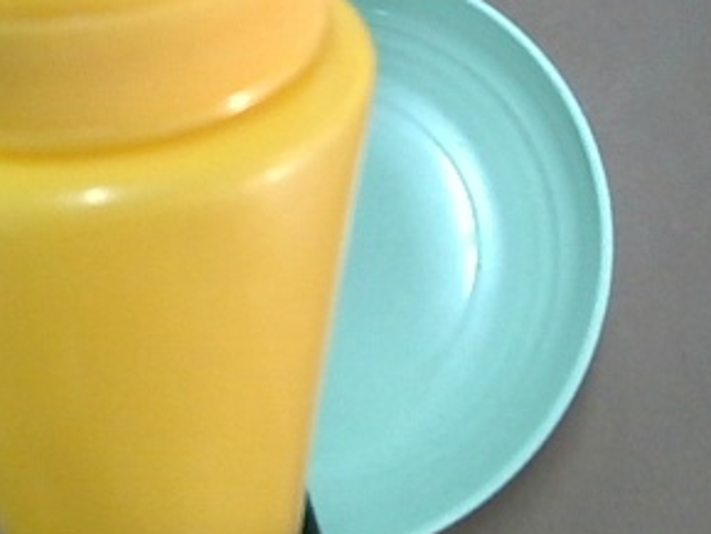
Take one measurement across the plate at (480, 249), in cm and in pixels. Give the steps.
Actual size ≈ 15.8 cm
Opposite edges: (455, 520), (477, 1)
Size in pixels = sqrt((477 - 455)^2 + (520 - 1)^2) = 519 px
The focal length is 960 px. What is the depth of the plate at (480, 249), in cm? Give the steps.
Depth = focal length * actual size / size in pixels = 960 * 15.8 / 519 = 29.2 cm
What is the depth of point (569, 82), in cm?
31.8
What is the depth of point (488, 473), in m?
0.26
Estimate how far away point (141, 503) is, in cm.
8.1
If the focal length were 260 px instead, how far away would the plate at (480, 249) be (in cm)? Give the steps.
Depth = focal length * actual size / size in pixels = 260 * 15.8 / 519 = 7.9 cm
